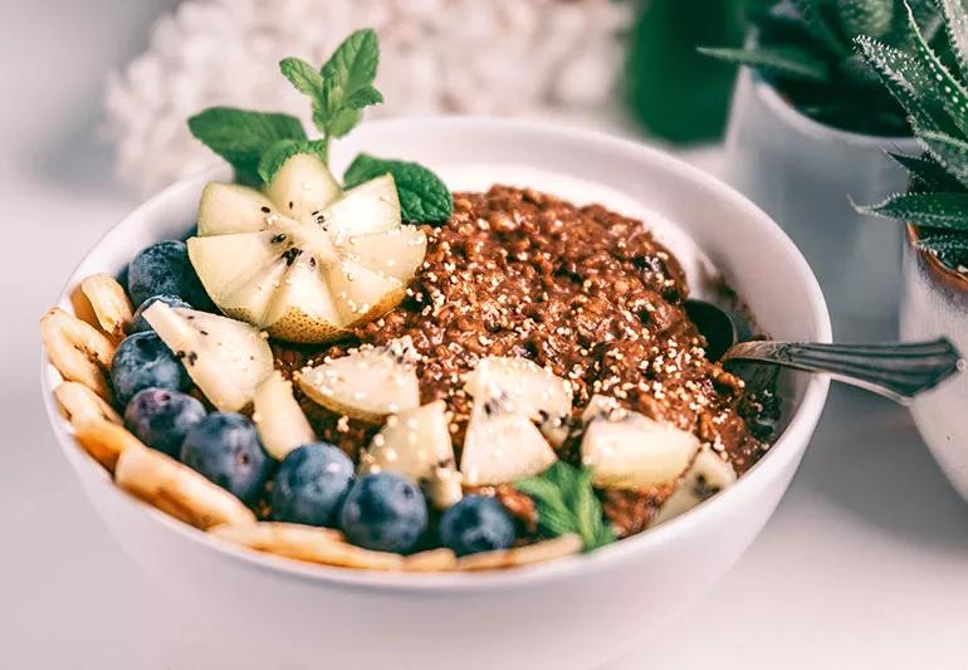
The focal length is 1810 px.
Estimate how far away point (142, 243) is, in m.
0.417
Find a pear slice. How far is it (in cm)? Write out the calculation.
Location: (215, 352)
Edges: (151, 306), (257, 385)
Size in the image = √((257 − 151)² + (385 − 306)²) = 132 px
Actual size ≈ 2.8 cm
Distance from the camera = focal length × actual size / size in the image = 1810 × 2.8 / 132 = 38.4 cm
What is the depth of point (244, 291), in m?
0.397
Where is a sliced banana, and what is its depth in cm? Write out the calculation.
Location: (177, 489)
Edges: (117, 461), (254, 522)
Size in the image = √((254 − 117)² + (522 − 461)²) = 150 px
Actual size ≈ 2.8 cm
Distance from the camera = focal length × actual size / size in the image = 1810 × 2.8 / 150 = 33.8 cm
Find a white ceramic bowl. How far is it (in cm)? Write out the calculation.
Location: (521, 596)
Edges: (206, 627), (791, 250)
Size in the image = √((791 − 206)² + (627 − 250)²) = 696 px
Actual size ≈ 13.3 cm
Distance from the camera = focal length × actual size / size in the image = 1810 × 13.3 / 696 = 34.6 cm
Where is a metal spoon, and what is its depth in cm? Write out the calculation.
Location: (834, 360)
Edges: (693, 322), (962, 370)
Size in the image = √((962 − 693)² + (370 − 322)²) = 273 px
Actual size ≈ 5.5 cm
Distance from the camera = focal length × actual size / size in the image = 1810 × 5.5 / 273 = 36.5 cm
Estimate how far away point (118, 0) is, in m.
0.570
